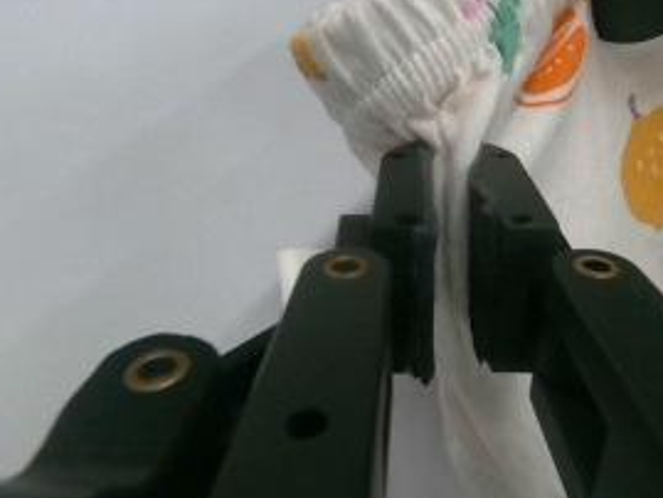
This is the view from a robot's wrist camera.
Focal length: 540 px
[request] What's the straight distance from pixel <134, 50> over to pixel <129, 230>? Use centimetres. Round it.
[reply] The distance of pixel <134, 50> from pixel <129, 230> is about 7 centimetres.
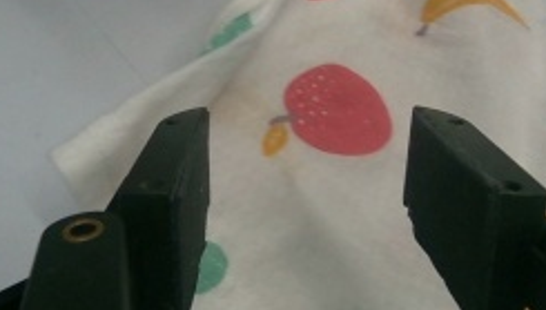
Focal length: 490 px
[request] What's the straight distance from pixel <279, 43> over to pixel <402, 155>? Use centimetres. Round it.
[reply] The distance of pixel <279, 43> from pixel <402, 155> is about 6 centimetres.
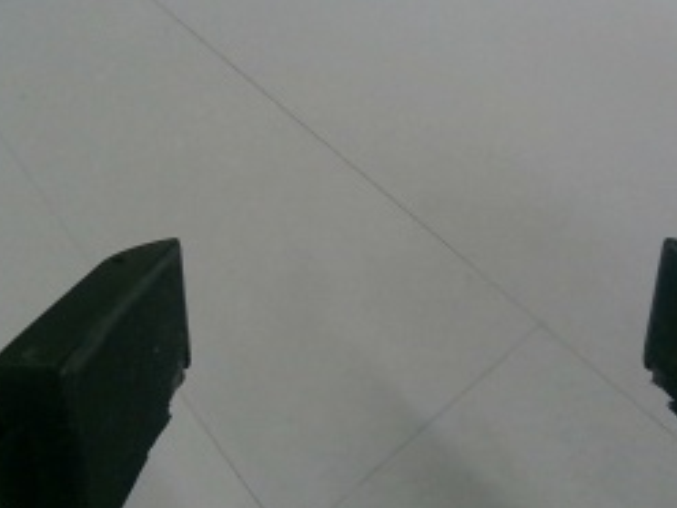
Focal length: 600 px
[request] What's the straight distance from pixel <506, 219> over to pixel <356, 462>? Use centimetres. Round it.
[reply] The distance of pixel <506, 219> from pixel <356, 462> is about 10 centimetres.
